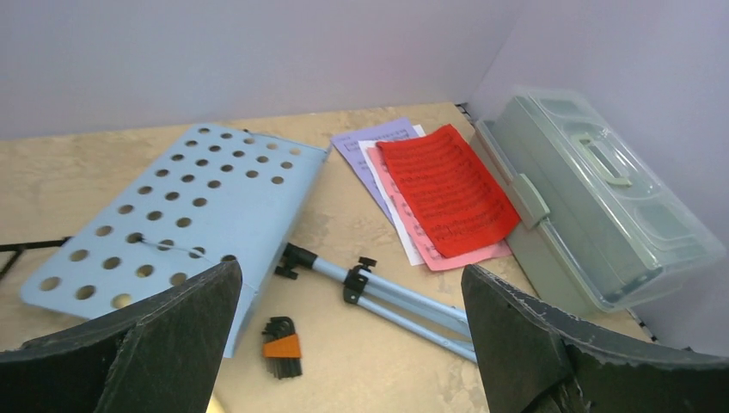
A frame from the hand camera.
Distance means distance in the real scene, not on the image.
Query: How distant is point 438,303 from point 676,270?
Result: About 34 cm
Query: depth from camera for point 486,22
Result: About 83 cm
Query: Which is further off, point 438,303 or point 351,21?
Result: Point 351,21
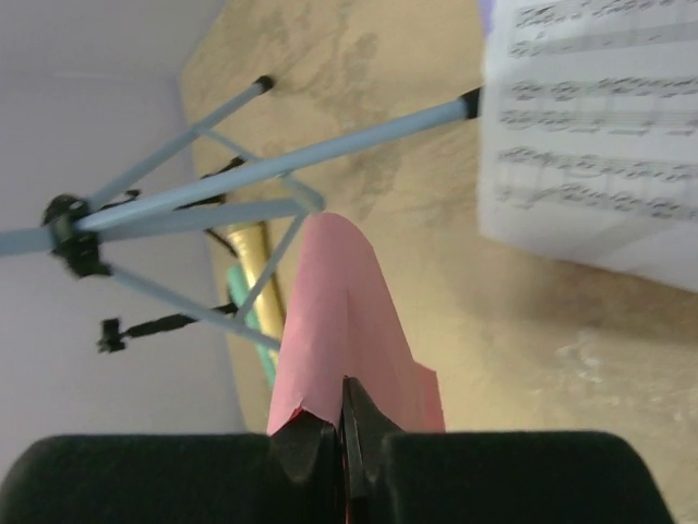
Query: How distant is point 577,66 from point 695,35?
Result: About 6 cm
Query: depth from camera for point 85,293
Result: About 84 cm
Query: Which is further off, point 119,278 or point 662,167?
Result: Point 119,278
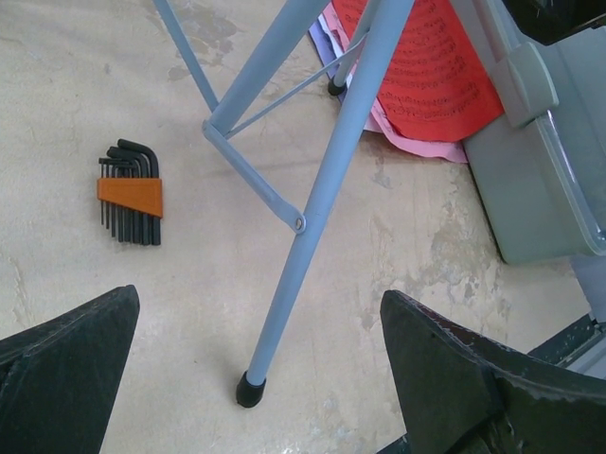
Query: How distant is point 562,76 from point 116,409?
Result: About 56 cm
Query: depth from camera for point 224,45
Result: About 41 cm
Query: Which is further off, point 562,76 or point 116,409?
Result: Point 562,76
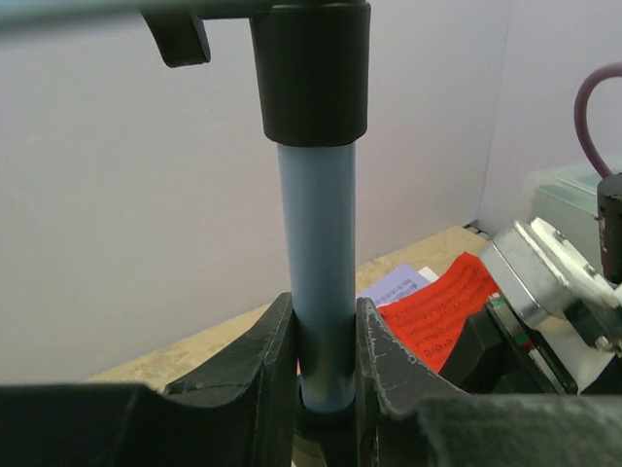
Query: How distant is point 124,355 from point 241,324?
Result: About 16 cm
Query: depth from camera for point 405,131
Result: About 67 cm
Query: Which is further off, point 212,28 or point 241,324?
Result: Point 241,324
